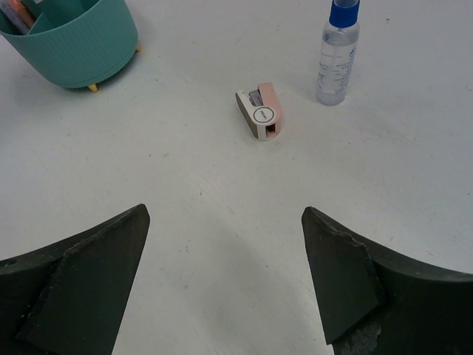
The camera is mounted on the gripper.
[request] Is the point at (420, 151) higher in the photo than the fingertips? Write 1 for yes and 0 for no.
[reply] 1.
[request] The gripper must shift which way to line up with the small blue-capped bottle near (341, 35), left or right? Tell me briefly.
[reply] I'd say right.
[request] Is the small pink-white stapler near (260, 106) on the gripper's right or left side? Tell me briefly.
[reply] Right, I think.
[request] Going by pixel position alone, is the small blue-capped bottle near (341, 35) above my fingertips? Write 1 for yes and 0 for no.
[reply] 1.
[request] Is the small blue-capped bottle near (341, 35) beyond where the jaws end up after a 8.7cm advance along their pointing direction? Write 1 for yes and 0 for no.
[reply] 1
